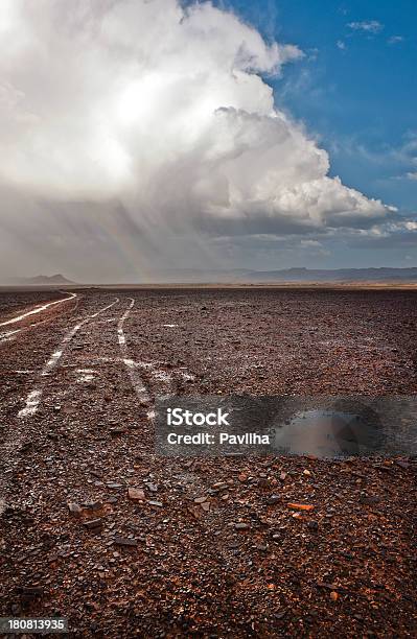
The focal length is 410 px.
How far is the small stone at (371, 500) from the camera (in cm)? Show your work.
Endpoints: (359, 500), (380, 500)
Actual size ≈ 22.0 cm
Size in the image = 380 - 359 = 21 px
Distance = focal length * actual size / size in the image = 410 * 22.0 / 21 = 429.5 cm
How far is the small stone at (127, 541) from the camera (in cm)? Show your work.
Endpoints: (113, 541), (137, 543)
Actual size ≈ 21.2 cm
Size in the image = sqrt((137 - 113)^2 + (543 - 541)^2) = 24 px
Distance = focal length * actual size / size in the image = 410 * 21.2 / 24 = 362.2 cm
